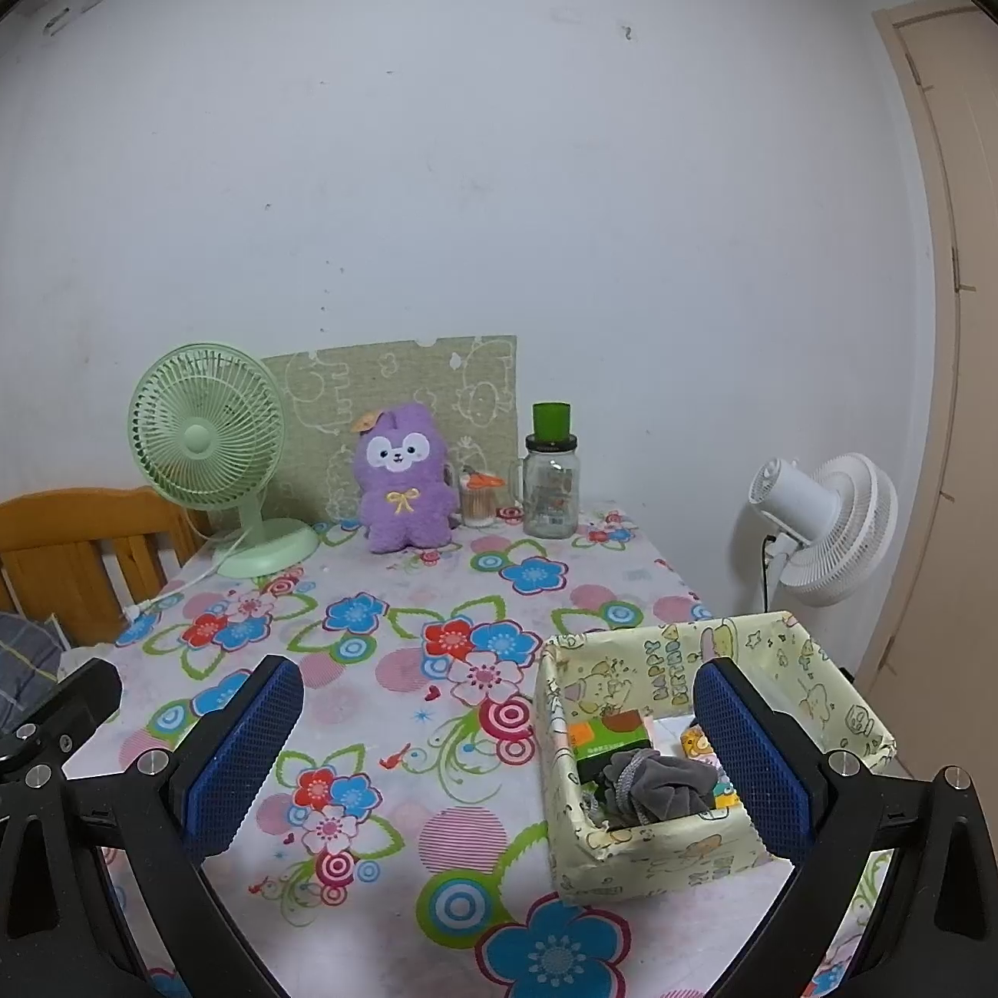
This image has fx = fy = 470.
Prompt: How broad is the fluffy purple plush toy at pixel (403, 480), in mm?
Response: I'd say 129mm.

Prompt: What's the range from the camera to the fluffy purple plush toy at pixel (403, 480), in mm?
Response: About 639mm from the camera.

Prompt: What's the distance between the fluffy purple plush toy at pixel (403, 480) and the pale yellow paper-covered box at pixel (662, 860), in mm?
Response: Somewhere around 557mm.

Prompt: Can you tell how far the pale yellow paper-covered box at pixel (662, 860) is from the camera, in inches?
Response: I'd estimate 6.7in.

